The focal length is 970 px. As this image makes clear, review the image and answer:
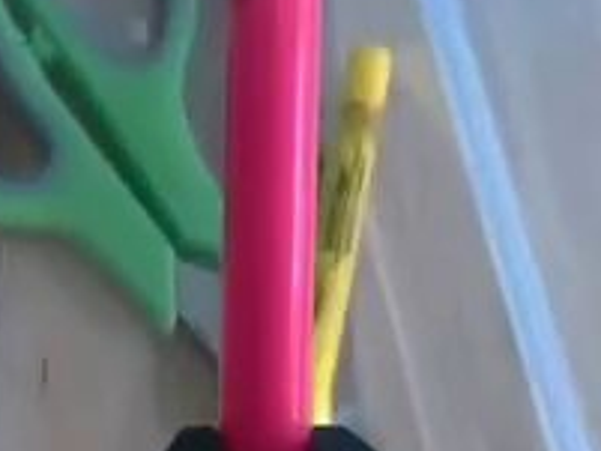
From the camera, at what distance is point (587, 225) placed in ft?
0.779

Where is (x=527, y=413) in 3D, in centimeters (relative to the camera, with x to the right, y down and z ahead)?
(4.8, 4.1, 21.6)

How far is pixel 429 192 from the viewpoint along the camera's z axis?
0.224 m

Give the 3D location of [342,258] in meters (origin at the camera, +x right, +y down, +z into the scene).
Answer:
(0.008, 0.007, 0.207)

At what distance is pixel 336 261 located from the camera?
8.07 inches

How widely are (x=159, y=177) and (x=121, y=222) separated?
0.012 meters

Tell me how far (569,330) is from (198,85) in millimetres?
99

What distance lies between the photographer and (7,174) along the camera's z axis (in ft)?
0.618

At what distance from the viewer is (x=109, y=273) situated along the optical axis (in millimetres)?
188

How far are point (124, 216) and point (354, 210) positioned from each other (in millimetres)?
51

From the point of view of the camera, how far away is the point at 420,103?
9.11 inches

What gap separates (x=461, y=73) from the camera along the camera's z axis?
238mm

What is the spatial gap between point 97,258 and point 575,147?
12.1 cm

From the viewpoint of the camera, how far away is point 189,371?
19.1 centimetres

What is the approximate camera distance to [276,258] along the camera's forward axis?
91mm

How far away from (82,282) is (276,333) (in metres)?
0.106

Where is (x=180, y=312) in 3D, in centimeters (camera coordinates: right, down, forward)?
(-2.4, 1.7, 19.2)
